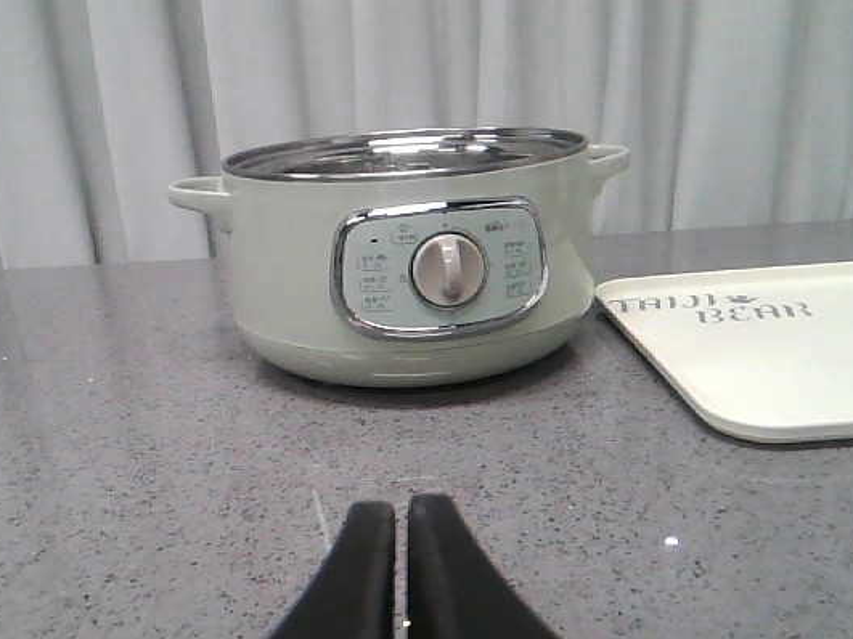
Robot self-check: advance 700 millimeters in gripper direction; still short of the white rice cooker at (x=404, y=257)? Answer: No.
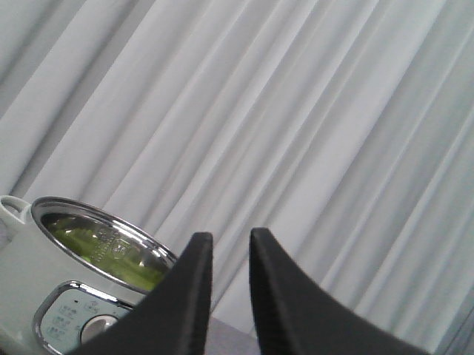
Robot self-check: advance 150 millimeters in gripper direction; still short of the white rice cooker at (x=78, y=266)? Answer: Yes.
